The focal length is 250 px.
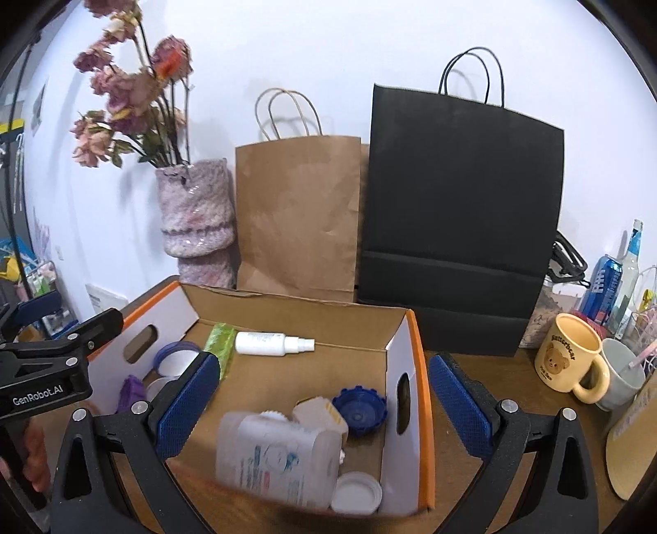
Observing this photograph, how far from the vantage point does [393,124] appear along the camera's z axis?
22.5 centimetres

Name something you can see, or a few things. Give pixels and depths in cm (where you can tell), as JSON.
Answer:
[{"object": "yellow bear mug", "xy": [571, 357]}, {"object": "grey cup", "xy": [622, 374]}, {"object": "blurred white bottle", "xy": [279, 460], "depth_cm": 12.1}, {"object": "dark blue cap", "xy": [360, 411], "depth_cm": 21.0}, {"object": "white lid", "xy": [356, 493], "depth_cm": 14.2}]

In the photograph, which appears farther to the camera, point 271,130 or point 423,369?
point 271,130

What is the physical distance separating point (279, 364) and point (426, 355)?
0.614 feet

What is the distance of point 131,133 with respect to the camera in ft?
0.722

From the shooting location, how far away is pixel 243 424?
143 mm

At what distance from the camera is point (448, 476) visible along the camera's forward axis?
151mm

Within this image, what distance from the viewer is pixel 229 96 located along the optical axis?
33.1cm

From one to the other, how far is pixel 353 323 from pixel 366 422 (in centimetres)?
12.3

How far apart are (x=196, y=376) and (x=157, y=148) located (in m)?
0.377

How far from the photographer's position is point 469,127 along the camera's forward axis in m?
0.202

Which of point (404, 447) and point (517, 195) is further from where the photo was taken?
point (517, 195)

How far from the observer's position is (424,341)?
1.007 feet

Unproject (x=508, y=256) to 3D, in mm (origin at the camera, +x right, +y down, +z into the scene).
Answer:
(216, -25, 239)

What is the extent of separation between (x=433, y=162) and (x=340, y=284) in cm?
19.9

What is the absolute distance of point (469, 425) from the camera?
0.065 metres

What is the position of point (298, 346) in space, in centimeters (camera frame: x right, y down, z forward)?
(-3.2, 8.0, 29.0)

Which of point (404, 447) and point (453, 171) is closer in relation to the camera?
point (404, 447)
